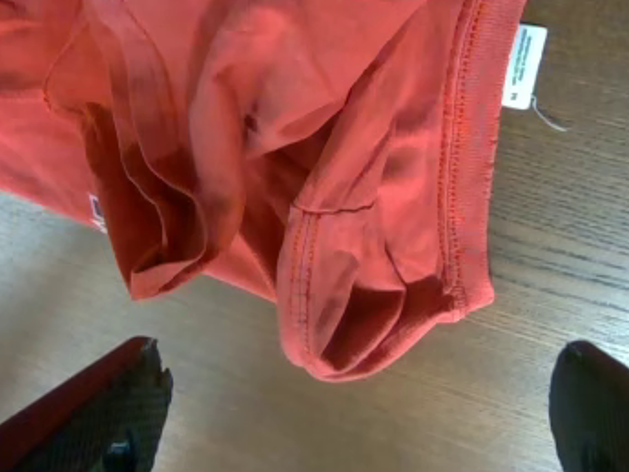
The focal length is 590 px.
**Compute the lateral displacement of the orange-red garment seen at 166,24 from the center of the fingertips. I need it in inches.**
Close to 3.0 inches to the left.

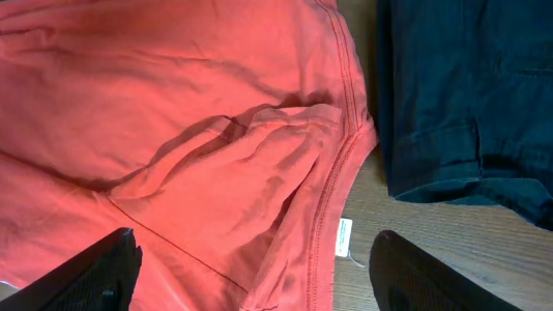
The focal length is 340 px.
**Compute the lateral displacement of the black garment seen at 483,51 from the center of the fingertips. I need it in inches.**
Close to 6.9 inches to the right.

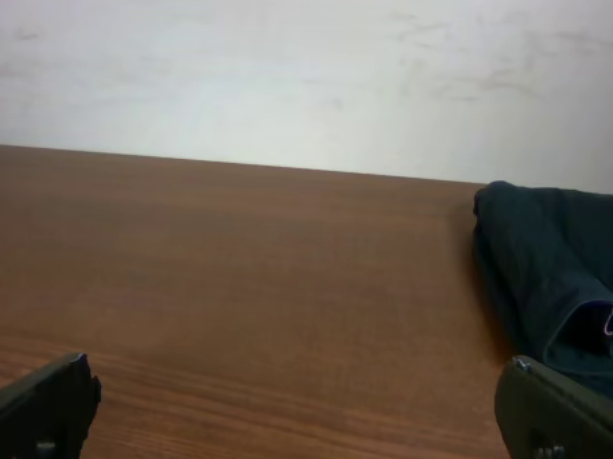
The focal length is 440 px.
**Compute the lateral displacement of the black garment seen at 605,265 from the center of the fingertips. I need it in inches.**
Close to 10.0 inches to the right.

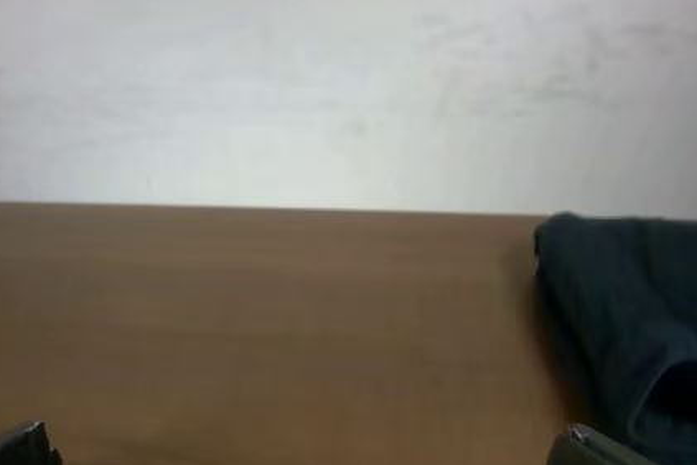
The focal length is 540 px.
**Compute the lateral displacement of the black garment seen at 687,304 from the center of the fingertips. I need it in inches.**
Close to 10.2 inches to the right.

